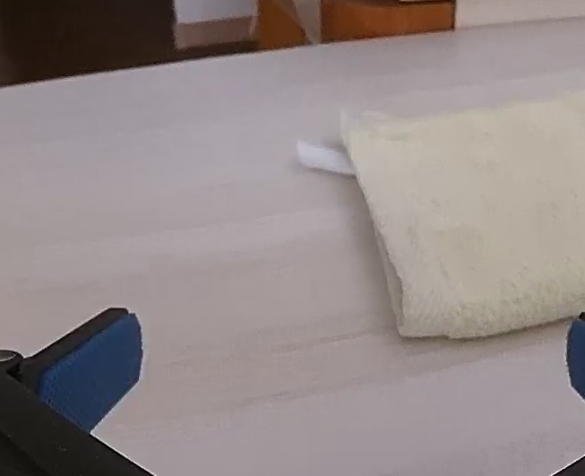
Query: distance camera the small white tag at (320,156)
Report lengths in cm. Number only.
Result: 32.2
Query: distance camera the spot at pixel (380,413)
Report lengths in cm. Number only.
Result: 20.8
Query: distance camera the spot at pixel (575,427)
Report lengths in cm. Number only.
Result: 19.4
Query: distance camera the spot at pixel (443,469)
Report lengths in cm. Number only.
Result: 19.0
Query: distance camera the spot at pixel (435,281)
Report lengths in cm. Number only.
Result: 24.2
